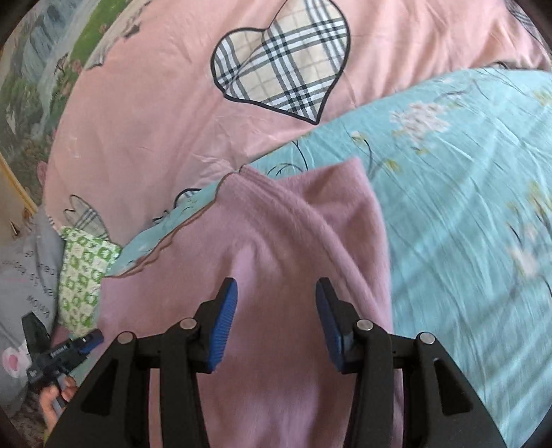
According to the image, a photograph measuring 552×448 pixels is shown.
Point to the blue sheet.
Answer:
(473, 206)

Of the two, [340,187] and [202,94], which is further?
[202,94]

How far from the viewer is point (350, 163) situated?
0.18m

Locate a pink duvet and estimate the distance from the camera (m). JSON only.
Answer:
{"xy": [153, 110], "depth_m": 0.243}

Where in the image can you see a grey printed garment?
(25, 270)

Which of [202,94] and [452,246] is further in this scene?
[202,94]

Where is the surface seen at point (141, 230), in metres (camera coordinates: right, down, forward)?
(-0.292, 0.013, 0.414)

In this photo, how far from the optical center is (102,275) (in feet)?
1.41

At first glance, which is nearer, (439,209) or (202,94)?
(439,209)

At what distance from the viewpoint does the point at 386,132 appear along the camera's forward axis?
7.15 inches

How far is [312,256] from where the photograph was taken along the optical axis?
0.15m

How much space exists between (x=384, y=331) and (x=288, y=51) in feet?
0.94

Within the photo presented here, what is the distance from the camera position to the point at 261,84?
0.23 metres

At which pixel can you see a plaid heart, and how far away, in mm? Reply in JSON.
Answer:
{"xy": [281, 60], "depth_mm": 212}

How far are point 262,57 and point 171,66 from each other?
4.64 inches

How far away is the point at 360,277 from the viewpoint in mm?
120

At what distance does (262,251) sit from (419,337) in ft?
0.46

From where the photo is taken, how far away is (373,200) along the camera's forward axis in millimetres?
151

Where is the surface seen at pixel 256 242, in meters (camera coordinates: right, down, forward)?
(-0.017, 0.017, 0.192)

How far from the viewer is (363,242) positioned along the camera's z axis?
0.444ft

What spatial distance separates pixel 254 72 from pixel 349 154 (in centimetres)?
15.6
